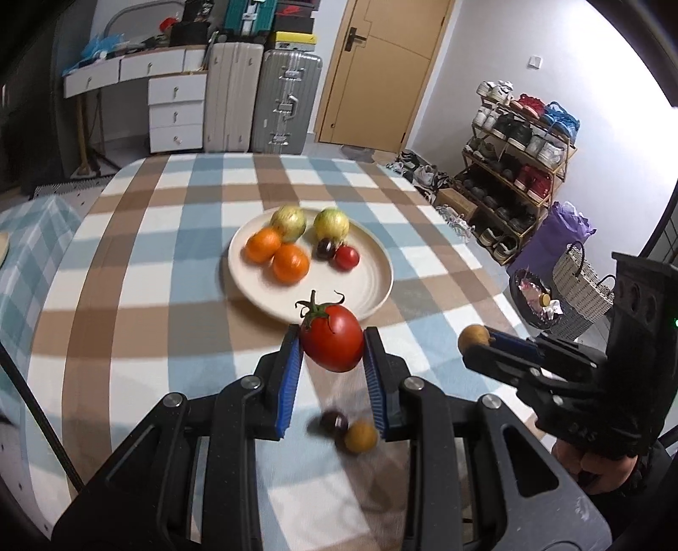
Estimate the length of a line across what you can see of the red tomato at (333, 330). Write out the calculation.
Real span ≈ 2.6 cm
Opposite edges: (300, 334), (360, 328)
Span in pixels = √((360 - 300)² + (334 - 328)²) = 60 px
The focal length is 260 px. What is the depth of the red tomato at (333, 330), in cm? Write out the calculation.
Distance = focal length × real span / span in pixels = 260 × 2.6 / 60 = 11.3 cm
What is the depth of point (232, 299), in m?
0.30
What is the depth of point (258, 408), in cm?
6.7
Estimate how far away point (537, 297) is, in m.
0.74
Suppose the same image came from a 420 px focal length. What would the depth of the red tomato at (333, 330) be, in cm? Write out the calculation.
Distance = focal length × real span / span in pixels = 420 × 2.6 / 60 = 18.2 cm
